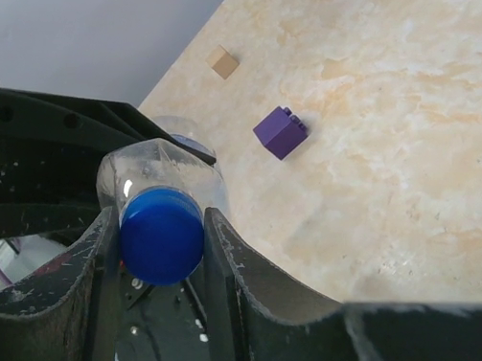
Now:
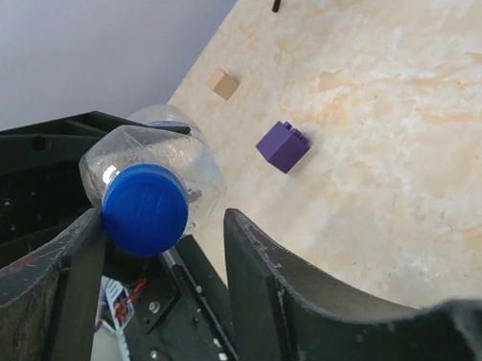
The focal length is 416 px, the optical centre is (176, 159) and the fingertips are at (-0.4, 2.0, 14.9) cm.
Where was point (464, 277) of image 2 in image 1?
[453, 280]
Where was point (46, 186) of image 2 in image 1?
[57, 158]
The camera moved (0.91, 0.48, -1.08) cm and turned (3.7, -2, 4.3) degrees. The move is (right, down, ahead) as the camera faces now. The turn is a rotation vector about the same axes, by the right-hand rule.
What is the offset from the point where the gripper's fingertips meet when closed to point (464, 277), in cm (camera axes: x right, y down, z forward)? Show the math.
In image 1: (453, 280)
Lens distortion: small
Corrected for the turn = (453, 280) rotated by (-3.7, 2, -4.3) degrees = (490, 290)
Shift in x = 490 - 464 = 26 px
Pixels from centre = 490 - 176 = 314 px
Depth = (focal length * move right - pixels from centre * move ahead) / shift = (416 * 0.91 - 314 * (-1.08)) / 26 = (378.56 - (-339.12)) / 26 = 717.68 / 26 = 27.6 cm
Right of the camera: about 19.4 cm
Down from the camera: about 7.9 cm
Offset = (right, down, depth) - fingertips = (19.4, 7.9, 27.6) - (-0.4, 2.0, 14.9) = (19.8, 5.9, 12.7) cm
Between the fingers? no
